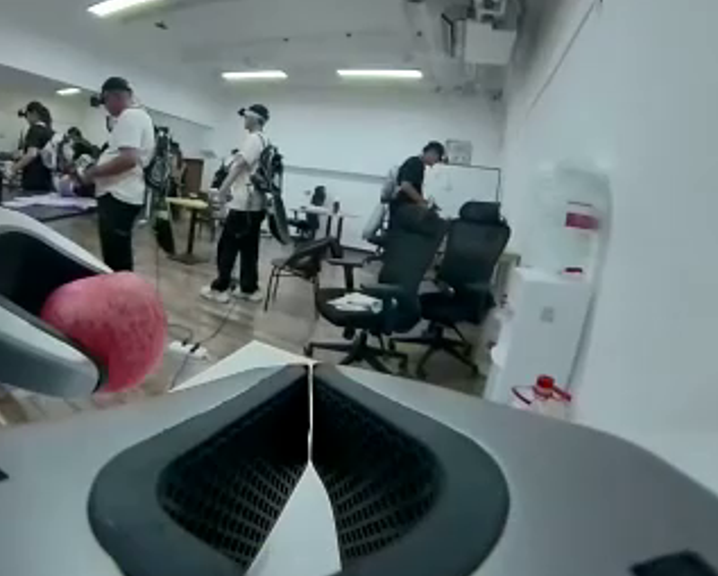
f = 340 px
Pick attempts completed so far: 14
<question>I'd like the distance from the camera to the spot at pixel (417, 69).</question>
<answer>~4.07 metres</answer>
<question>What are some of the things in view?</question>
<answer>people, office chairs, tables, a water dispenser, a round fruit, gripper jaws</answer>
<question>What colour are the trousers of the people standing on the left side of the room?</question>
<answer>black</answer>
<question>What depth does the camera see the spot at pixel (463, 87) at?</question>
<answer>~4.67 metres</answer>
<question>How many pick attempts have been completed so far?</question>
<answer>14 pick attempts</answer>
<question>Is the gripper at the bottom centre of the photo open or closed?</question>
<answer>The gripper looks closed, with its two fingers meeting at the tips.</answer>
